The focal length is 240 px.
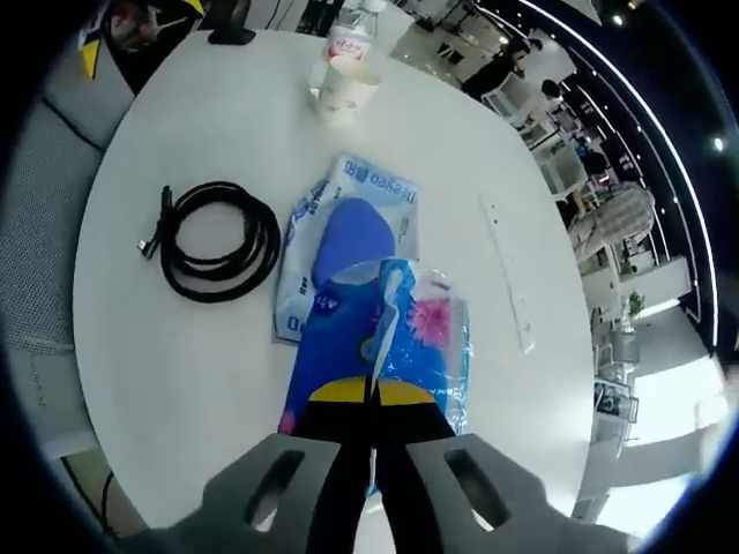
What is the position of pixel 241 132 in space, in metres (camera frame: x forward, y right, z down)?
(0.218, -0.151, -0.161)

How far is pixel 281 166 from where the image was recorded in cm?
23.0

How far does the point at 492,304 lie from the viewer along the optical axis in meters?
0.327

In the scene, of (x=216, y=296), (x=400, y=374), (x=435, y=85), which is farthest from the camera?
(x=435, y=85)

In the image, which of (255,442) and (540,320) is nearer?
(255,442)

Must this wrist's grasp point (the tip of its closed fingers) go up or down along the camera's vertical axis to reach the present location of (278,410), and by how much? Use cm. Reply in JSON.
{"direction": "down", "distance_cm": 5.6}

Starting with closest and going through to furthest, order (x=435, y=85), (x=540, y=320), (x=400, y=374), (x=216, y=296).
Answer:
(x=400, y=374) → (x=216, y=296) → (x=540, y=320) → (x=435, y=85)

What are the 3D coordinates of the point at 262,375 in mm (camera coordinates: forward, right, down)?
(168, -88, 82)

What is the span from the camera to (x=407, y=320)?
0.413ft

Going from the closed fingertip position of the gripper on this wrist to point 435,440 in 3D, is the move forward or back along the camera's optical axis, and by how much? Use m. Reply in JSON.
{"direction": "back", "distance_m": 0.068}

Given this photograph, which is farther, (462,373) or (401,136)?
(401,136)

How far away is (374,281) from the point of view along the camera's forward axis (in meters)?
0.141

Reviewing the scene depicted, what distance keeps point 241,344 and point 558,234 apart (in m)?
0.842

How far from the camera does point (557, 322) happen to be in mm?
440

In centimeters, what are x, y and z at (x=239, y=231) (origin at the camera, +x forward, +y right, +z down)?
(19.2, -11.8, -3.6)

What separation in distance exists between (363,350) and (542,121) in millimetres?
3604

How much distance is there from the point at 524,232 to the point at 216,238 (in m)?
0.550

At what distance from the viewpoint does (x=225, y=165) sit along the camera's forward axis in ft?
0.654

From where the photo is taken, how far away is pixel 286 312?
0.181 m

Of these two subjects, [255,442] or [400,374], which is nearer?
[400,374]

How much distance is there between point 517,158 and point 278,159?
73.6 cm

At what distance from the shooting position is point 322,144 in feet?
0.869

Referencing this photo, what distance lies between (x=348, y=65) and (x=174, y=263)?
293 mm

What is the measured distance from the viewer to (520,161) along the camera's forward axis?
2.073 feet

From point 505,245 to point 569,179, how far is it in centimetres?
240.9

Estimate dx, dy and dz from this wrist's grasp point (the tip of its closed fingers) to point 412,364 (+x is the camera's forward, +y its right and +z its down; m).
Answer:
(-0.007, 0.009, -0.007)

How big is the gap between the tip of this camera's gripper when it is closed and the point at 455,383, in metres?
0.041
